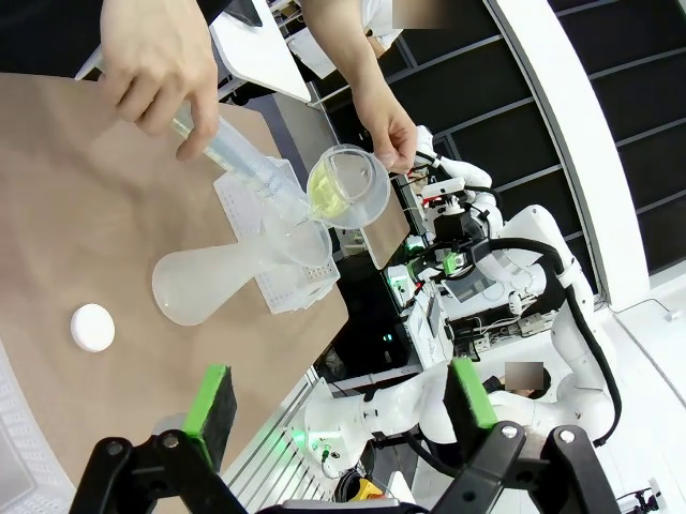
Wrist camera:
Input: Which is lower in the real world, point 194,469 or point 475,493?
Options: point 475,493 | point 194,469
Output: point 194,469
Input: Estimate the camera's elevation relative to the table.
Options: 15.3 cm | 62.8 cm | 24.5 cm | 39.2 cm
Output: 39.2 cm
